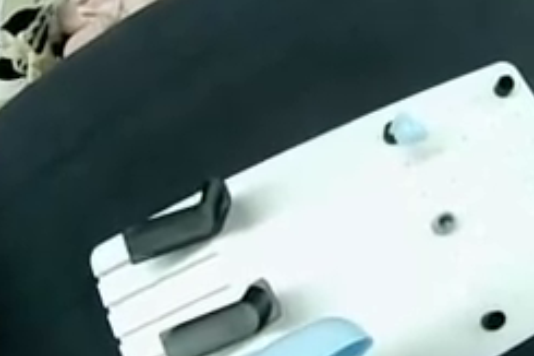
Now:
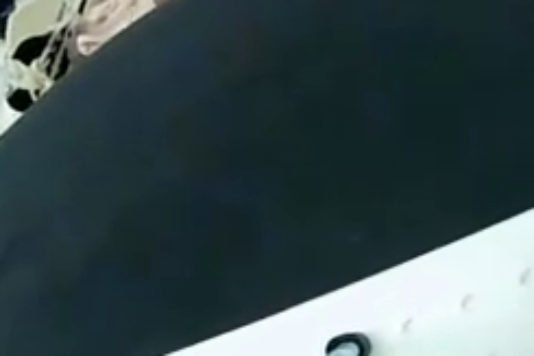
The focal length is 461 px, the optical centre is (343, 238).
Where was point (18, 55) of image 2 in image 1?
[7, 26]
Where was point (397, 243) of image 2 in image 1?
[404, 90]
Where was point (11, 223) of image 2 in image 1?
[95, 109]
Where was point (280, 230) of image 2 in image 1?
[335, 87]
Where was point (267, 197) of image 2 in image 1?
[324, 71]
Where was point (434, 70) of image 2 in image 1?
[412, 11]
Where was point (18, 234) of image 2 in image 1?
[104, 115]
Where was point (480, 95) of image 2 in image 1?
[438, 23]
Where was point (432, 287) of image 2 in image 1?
[429, 103]
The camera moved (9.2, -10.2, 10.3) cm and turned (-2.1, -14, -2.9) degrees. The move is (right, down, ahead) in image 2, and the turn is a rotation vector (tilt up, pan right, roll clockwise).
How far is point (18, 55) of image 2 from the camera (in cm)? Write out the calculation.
In image 1: (7, 26)
Lens distortion: too large to triangulate
Depth ≈ 45.7 cm
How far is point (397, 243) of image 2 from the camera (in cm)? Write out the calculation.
In image 1: (404, 90)
Lens distortion: too large to triangulate
Depth ≈ 15.7 cm
